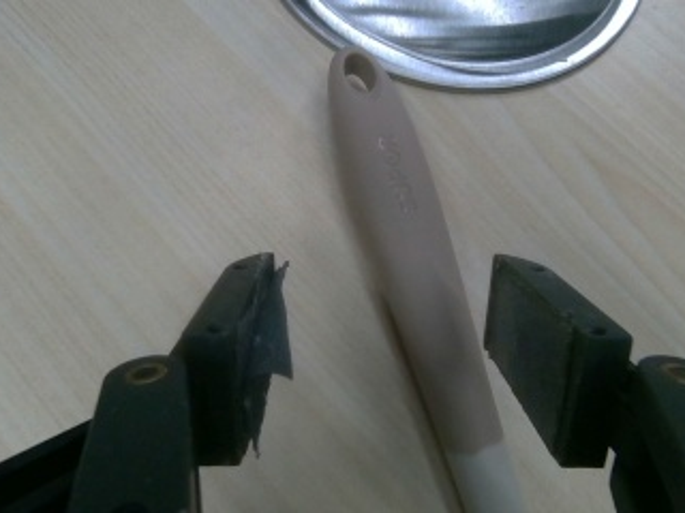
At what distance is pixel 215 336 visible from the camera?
2.68 inches

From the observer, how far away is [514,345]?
91mm

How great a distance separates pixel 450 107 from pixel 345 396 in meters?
0.099

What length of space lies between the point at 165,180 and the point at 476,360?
0.106 metres

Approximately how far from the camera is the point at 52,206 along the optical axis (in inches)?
5.42

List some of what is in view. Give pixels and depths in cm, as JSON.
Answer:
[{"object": "beige handle", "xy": [401, 201], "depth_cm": 13.7}]

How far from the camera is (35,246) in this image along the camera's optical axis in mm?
134

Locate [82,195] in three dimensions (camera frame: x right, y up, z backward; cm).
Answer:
(-7.8, 1.8, -13.9)

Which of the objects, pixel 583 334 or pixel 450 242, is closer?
pixel 583 334

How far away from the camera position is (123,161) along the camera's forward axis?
143mm

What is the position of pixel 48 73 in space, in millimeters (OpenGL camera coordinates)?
(-95, 59, -148)

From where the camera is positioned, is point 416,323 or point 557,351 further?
point 416,323

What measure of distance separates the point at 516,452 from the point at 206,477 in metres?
0.085

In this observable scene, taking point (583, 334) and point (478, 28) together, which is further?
point (478, 28)

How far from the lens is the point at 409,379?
0.133 metres

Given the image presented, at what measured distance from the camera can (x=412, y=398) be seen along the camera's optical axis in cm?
13.2

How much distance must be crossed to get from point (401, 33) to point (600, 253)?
9.8 cm

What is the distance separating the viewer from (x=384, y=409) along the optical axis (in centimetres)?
13.1
